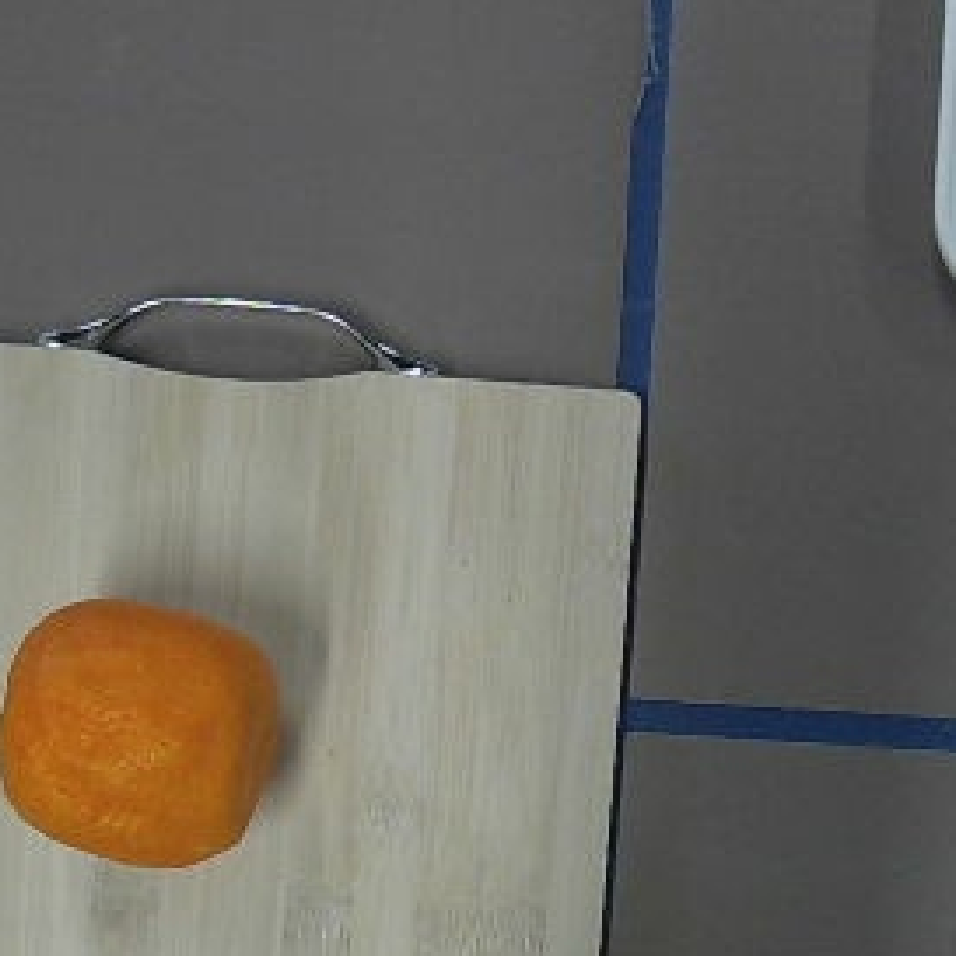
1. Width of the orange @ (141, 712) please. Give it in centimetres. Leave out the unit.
7.0
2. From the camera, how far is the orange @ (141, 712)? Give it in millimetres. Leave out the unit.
412
